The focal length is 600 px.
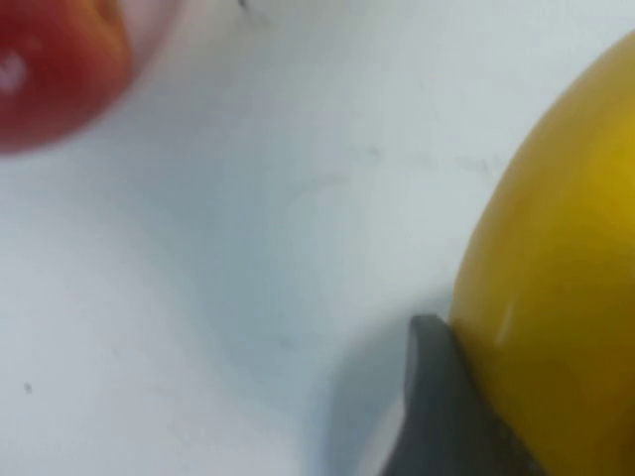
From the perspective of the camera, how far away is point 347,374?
0.26 metres

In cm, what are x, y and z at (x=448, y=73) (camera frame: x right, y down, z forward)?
(5.4, -7.2, 24.4)

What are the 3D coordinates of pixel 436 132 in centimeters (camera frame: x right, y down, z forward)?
(4.9, -4.9, 24.7)

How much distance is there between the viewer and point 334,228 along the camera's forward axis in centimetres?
25.8

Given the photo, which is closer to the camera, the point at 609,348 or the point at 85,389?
the point at 609,348

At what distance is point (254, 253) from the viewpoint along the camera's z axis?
265 mm

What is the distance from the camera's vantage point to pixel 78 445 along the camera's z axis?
285 mm

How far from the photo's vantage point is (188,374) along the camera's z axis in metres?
0.27

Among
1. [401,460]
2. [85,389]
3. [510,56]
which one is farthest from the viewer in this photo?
[85,389]

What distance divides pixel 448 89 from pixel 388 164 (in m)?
0.04

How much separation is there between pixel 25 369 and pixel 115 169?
10.5cm

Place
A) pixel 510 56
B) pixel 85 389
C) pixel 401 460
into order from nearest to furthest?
pixel 401 460 < pixel 510 56 < pixel 85 389

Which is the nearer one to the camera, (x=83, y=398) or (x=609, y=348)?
(x=609, y=348)

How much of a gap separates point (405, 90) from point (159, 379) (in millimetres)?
167

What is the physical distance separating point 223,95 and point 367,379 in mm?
137

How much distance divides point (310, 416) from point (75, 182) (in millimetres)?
149

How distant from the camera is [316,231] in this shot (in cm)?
25.9

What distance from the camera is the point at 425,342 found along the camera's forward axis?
0.10 meters

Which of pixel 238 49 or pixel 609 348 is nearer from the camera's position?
pixel 609 348

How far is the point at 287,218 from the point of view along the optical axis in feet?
0.85

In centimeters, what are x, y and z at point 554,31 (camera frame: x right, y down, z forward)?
(9.3, -8.6, 23.7)

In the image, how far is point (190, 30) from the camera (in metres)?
0.26

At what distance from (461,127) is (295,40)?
0.255ft
